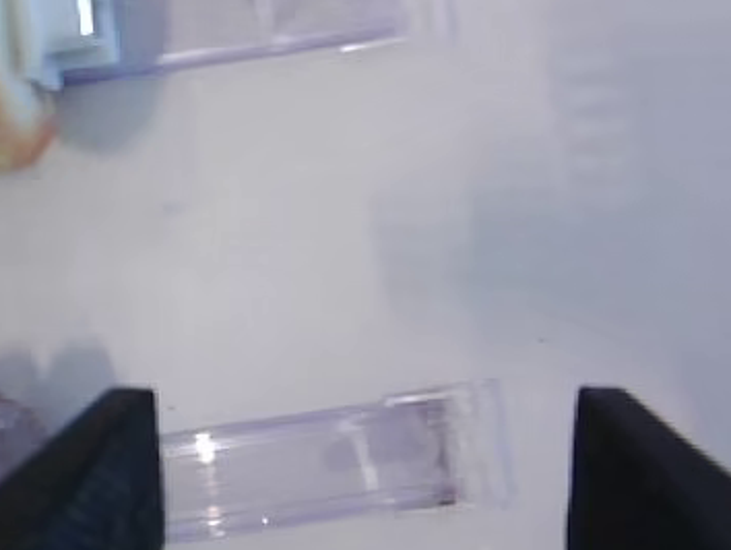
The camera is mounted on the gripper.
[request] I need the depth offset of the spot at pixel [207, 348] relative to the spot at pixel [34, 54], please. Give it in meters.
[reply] 0.050 m more distance.
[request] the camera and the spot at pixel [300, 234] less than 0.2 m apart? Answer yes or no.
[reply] no
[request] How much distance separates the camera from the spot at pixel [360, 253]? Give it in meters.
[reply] Roughly 0.321 m from the viewpoint.
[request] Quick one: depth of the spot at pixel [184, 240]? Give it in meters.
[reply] 0.324 m from the camera.
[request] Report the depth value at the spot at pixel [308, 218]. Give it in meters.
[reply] The camera is 0.321 m from the spot at pixel [308, 218].
